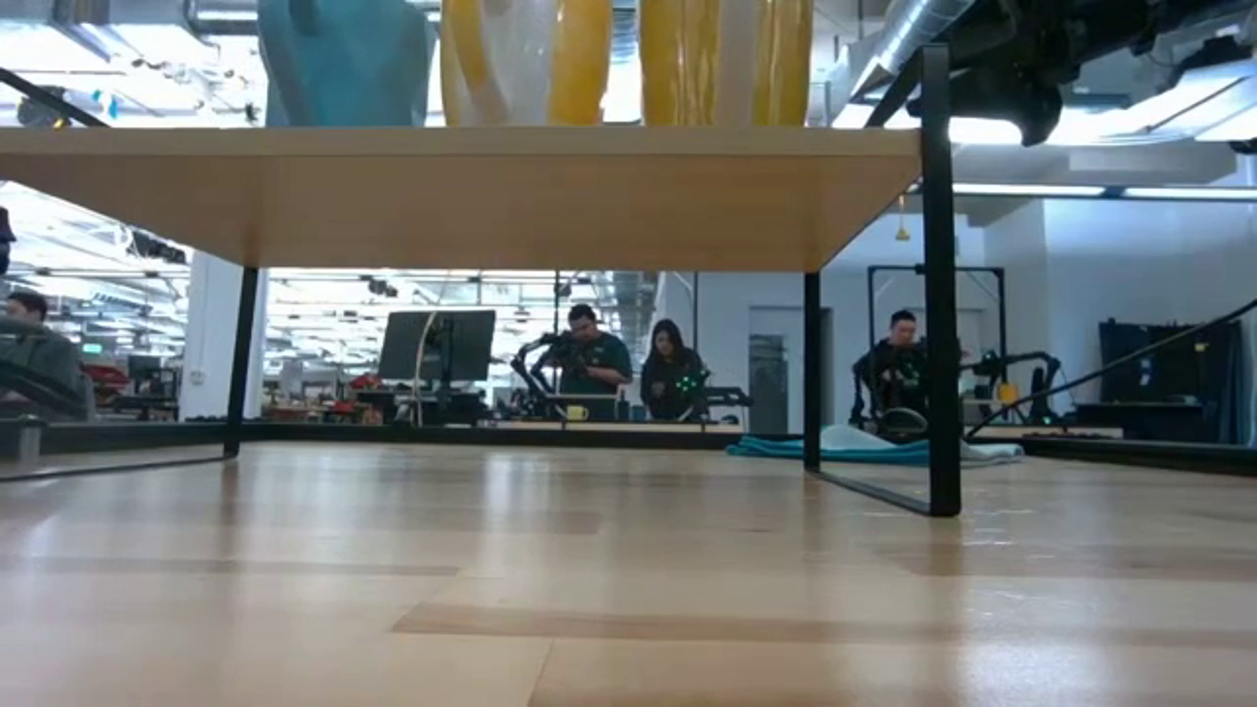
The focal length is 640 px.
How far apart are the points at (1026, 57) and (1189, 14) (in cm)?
8.6
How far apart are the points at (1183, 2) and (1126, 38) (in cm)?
3.0
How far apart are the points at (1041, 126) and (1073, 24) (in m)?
0.094
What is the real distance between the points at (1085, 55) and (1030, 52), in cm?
3.5
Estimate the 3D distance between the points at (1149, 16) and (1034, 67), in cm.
7.2
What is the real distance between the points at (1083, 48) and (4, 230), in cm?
69.7
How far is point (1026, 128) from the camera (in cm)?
48.5
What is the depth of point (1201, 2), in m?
0.389
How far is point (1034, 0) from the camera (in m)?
0.367
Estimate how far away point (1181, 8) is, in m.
0.392
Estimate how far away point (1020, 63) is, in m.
0.467
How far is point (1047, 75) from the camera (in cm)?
46.9
